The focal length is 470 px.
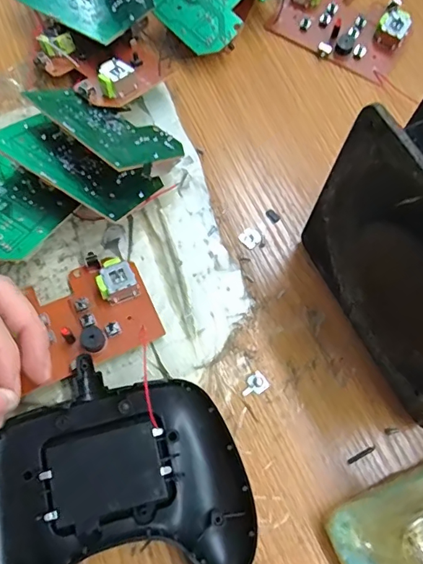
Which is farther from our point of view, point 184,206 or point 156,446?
point 184,206

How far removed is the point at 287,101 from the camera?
1.034 ft

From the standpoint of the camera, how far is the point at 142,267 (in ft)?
0.874

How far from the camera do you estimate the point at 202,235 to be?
0.274m

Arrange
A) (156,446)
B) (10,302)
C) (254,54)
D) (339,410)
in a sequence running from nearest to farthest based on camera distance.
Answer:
(10,302), (156,446), (339,410), (254,54)

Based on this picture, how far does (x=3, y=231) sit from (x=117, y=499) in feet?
0.482

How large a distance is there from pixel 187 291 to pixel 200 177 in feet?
0.244

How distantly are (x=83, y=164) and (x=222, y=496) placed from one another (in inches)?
7.41

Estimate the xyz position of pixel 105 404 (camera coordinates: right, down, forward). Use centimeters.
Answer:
(-5.2, 6.0, 23.1)

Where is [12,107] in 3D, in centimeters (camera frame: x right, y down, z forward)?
(-13.1, -11.5, 30.2)

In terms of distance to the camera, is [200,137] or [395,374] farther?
[200,137]

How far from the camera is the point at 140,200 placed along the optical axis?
255mm

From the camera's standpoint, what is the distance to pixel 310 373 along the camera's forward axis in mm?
253

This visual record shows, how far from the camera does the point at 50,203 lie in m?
0.260

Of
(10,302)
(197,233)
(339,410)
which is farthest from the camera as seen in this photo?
(197,233)

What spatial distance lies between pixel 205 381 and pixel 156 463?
4.7cm

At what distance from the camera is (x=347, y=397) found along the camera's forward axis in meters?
0.249

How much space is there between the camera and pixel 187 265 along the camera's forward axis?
266 millimetres

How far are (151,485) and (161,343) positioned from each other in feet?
0.226

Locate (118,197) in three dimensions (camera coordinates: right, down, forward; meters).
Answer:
(-0.050, -0.046, 0.251)

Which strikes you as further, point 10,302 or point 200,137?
point 200,137

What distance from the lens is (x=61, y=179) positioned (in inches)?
9.74

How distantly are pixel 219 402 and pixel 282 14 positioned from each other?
26.9 cm
